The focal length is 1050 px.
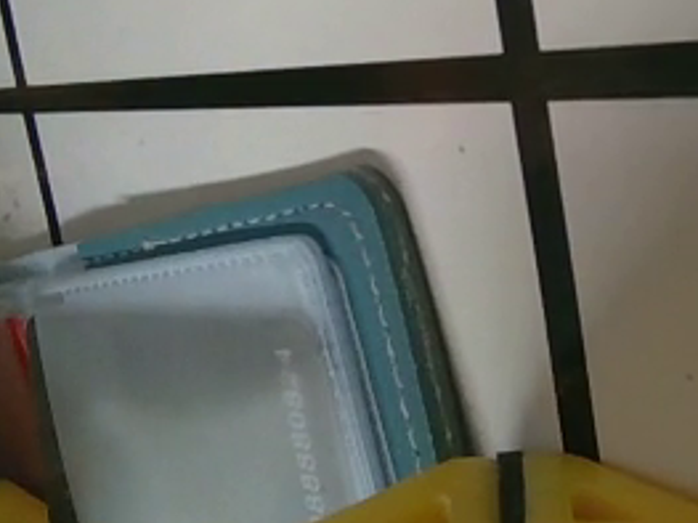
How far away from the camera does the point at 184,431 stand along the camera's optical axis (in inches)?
4.96

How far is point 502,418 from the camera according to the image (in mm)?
96

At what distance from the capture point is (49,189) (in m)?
0.161

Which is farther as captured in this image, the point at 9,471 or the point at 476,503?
the point at 9,471

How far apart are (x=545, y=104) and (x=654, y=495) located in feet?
0.102

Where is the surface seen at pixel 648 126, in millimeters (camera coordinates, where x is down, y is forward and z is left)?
(-10, 73, -22)

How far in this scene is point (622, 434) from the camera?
84 millimetres

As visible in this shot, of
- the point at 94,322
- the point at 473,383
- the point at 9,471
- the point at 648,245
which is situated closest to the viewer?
the point at 648,245

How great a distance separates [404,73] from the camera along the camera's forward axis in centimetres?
9.2

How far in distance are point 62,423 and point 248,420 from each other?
0.043 metres

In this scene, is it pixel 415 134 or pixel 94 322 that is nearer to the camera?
pixel 415 134

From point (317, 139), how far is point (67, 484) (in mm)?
71

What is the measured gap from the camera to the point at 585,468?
86 mm

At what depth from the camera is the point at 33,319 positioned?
14.7 cm

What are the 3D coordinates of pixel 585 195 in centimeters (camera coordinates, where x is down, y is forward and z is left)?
(-0.5, 8.0, -1.8)

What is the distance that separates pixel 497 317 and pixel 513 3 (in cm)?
2.8

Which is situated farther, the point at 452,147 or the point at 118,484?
the point at 118,484

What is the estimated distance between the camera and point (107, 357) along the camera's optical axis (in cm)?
13.5

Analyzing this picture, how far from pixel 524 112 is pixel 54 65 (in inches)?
3.40

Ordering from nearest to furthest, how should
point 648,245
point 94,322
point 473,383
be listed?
point 648,245 → point 473,383 → point 94,322

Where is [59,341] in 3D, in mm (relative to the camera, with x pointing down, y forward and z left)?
(10, 143, 36)

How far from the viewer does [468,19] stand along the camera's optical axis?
3.29 inches
